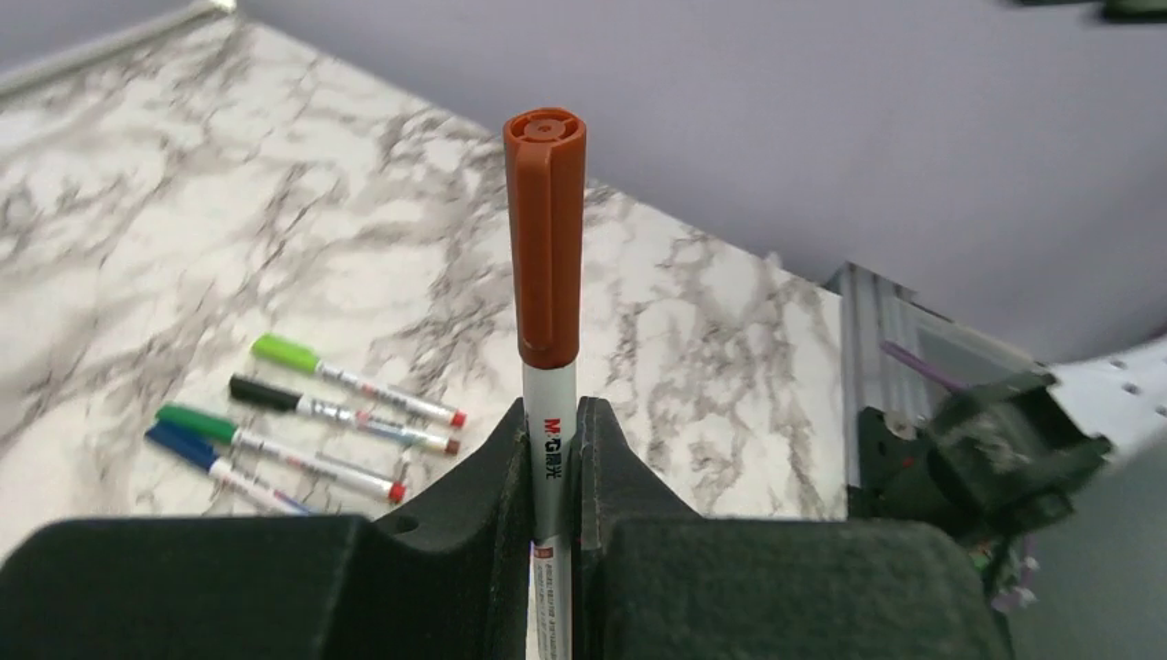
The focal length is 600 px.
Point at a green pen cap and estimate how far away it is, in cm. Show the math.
Position in the image: (273, 347)
Opposite edges: (255, 342), (317, 363)
Size in pixels = sqrt((317 - 255)^2 + (363 - 342)^2) = 65 px
Real size ≈ 4.1 cm
Depth = focal length * real size / size in pixels = 600 * 4.1 / 65 = 37.8 cm
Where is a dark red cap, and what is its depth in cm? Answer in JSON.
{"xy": [545, 134], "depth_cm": 8.5}
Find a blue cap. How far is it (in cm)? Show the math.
Position in the image: (168, 433)
Opposite edges: (154, 425), (214, 461)
Size in pixels = sqrt((214 - 154)^2 + (461 - 425)^2) = 70 px
Real size ≈ 3.9 cm
Depth = focal length * real size / size in pixels = 600 * 3.9 / 70 = 33.4 cm
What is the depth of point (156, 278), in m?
0.391
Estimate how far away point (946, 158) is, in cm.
57.1
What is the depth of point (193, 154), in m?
0.470
